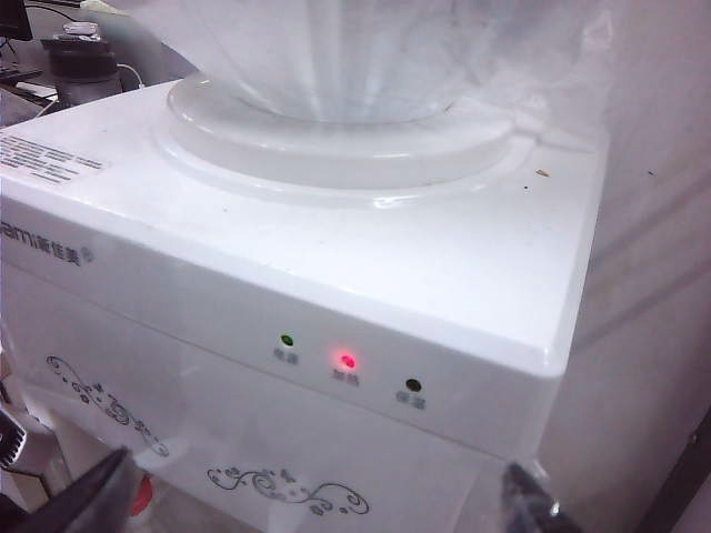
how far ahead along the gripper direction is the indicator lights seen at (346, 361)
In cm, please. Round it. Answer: 7
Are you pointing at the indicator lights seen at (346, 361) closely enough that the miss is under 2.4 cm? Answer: no
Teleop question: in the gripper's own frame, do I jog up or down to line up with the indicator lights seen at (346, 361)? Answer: down
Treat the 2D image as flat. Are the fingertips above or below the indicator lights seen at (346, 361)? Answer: below
